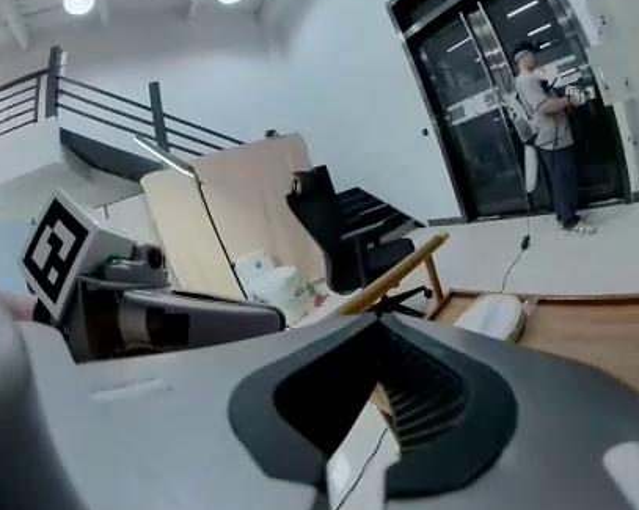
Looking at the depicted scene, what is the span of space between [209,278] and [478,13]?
14.210 ft

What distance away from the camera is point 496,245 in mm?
1904

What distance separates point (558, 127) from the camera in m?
1.086

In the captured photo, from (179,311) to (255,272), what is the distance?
2446mm

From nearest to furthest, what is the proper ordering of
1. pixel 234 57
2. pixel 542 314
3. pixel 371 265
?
1. pixel 542 314
2. pixel 371 265
3. pixel 234 57

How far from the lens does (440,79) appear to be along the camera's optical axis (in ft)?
7.260

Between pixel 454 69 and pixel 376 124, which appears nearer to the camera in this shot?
pixel 454 69

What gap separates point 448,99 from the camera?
227.7 centimetres

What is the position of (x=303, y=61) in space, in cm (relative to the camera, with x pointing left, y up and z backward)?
(52.5, 377.2, -385.9)

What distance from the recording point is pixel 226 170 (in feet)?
8.463

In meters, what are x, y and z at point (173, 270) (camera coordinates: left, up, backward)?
(1.606, -0.219, -2.604)

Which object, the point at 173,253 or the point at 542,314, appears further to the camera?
the point at 173,253

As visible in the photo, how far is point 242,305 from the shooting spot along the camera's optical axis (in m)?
0.182

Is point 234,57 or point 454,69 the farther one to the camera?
point 234,57

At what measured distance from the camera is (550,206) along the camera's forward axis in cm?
182.0

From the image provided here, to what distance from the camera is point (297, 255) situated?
2934 mm

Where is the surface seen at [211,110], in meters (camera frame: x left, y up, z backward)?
(2.156, 2.530, -3.909)

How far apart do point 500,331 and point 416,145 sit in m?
3.158

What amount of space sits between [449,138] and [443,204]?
926mm

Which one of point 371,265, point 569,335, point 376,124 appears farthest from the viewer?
point 376,124

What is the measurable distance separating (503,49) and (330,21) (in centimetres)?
298.5

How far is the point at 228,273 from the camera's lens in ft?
9.111

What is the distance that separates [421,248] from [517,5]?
3.075 metres
